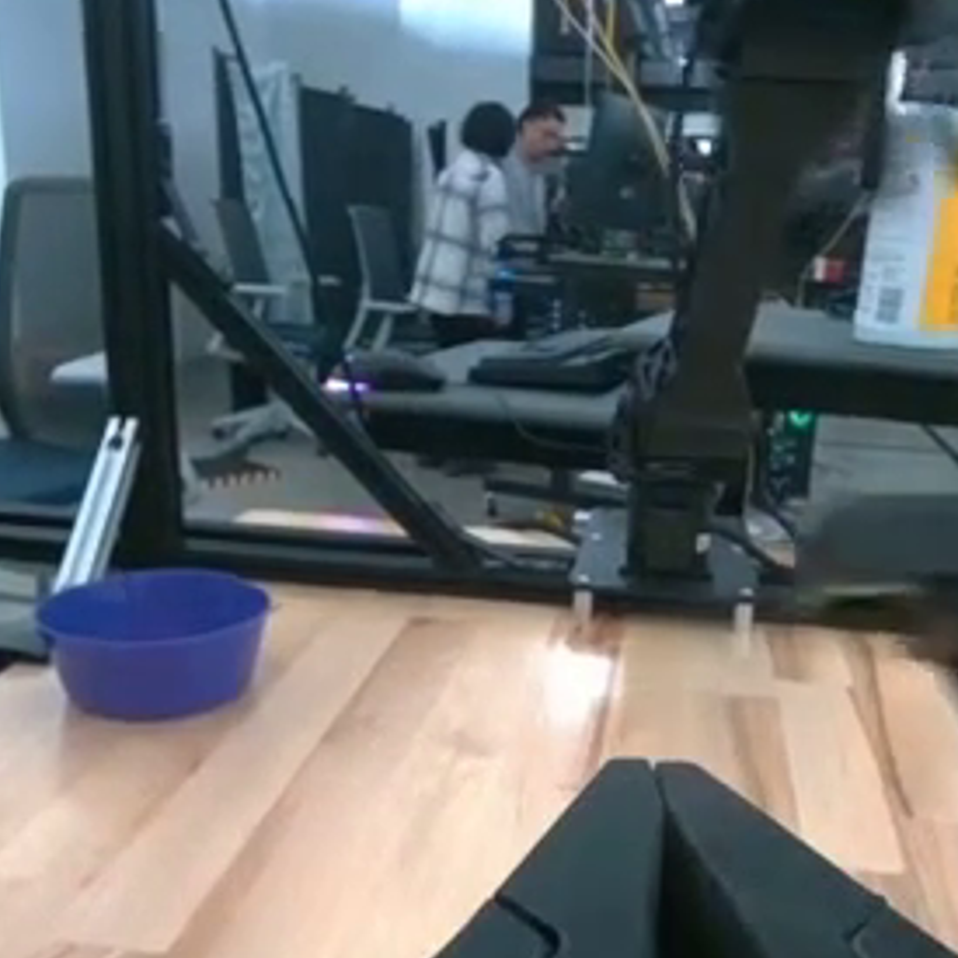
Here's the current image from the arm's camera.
how wide would u say the bowl at (x=179, y=674) is
Answer in a sentence. The bowl at (x=179, y=674) measures 100 mm across.
